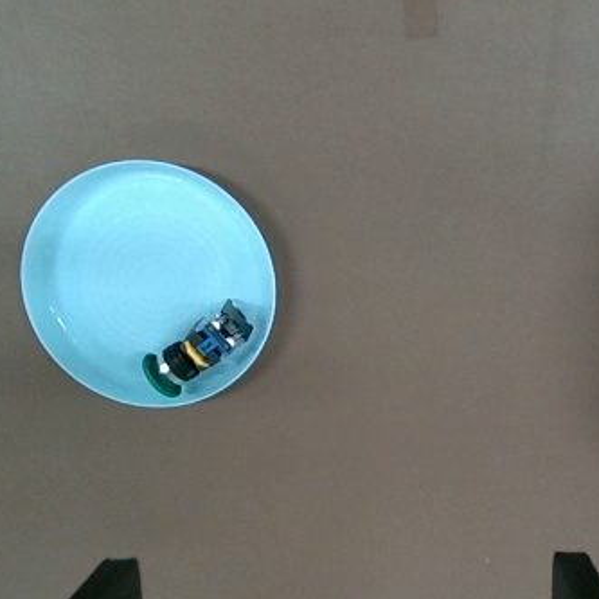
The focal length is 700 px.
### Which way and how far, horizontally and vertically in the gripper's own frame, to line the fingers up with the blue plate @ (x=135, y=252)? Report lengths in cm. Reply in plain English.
The alignment correction needed for the blue plate @ (x=135, y=252) in the gripper's own frame is 18.4 cm left and 7.1 cm up.

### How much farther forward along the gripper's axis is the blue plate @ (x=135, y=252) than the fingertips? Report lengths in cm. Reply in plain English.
Measured along the approach axis, the fingertips are short of the blue plate @ (x=135, y=252) by 36.2 cm.

